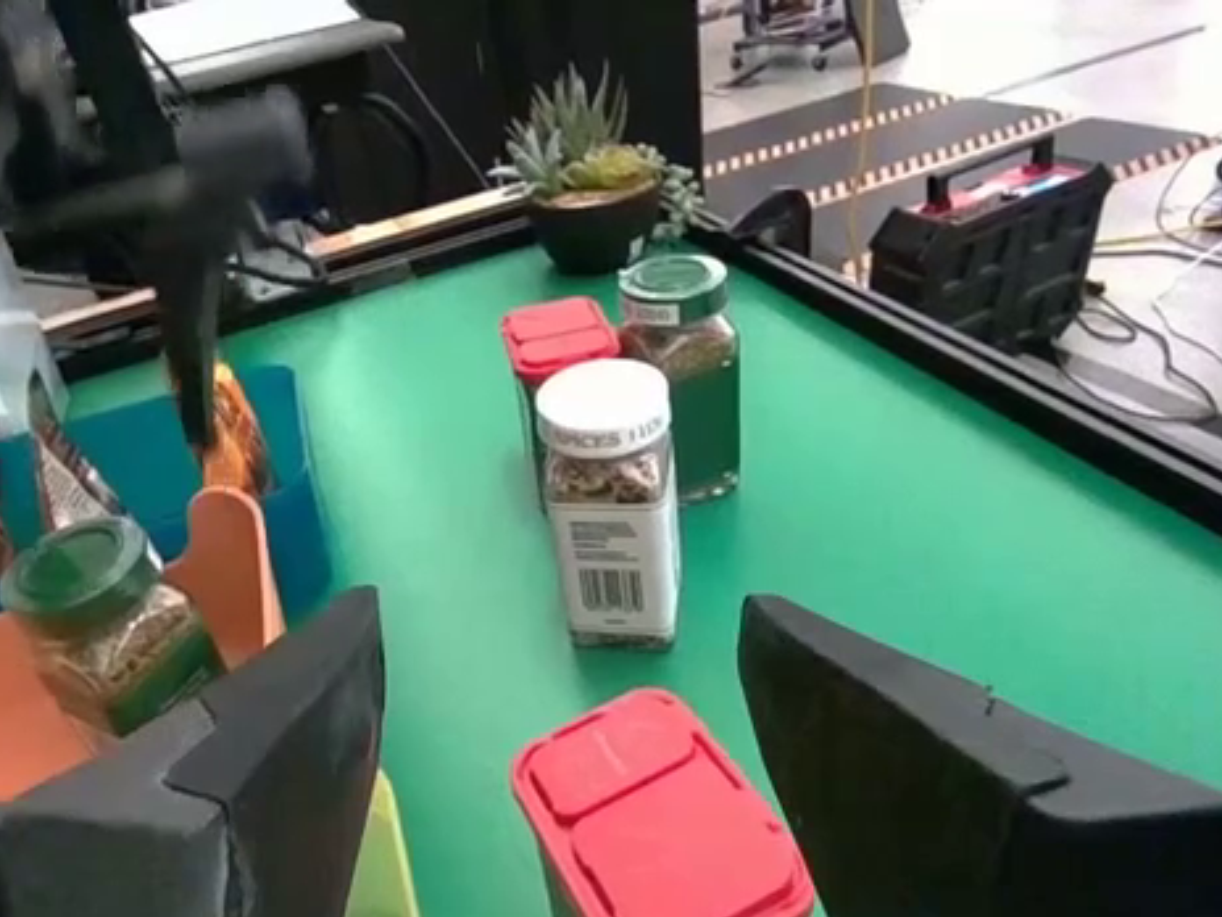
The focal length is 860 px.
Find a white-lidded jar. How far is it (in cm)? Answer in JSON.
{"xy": [601, 404], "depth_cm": 28.4}
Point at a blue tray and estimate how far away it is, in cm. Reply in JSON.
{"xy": [127, 438], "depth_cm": 45.2}
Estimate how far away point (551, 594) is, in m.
0.375
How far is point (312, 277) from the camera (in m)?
0.715
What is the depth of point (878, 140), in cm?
376.6
